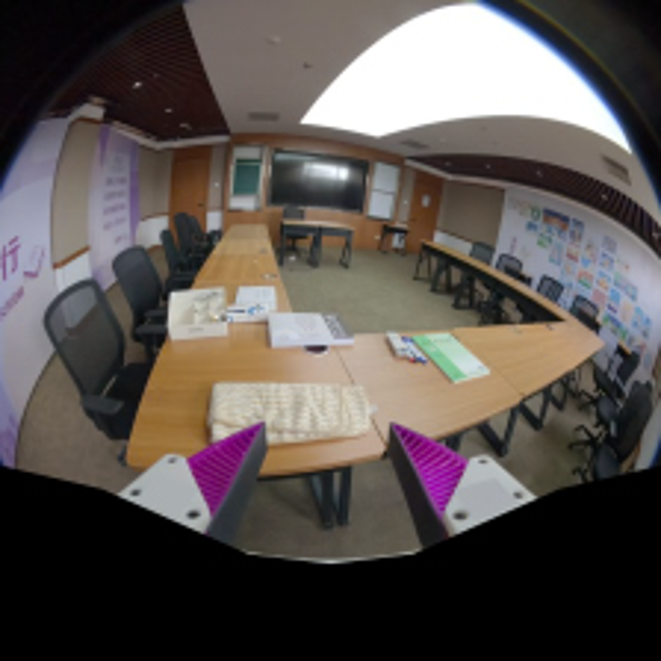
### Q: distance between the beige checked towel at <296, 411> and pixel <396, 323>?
97.5 inches

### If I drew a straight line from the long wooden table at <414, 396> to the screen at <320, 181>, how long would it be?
229.0 inches

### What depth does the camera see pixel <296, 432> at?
20.3 inches

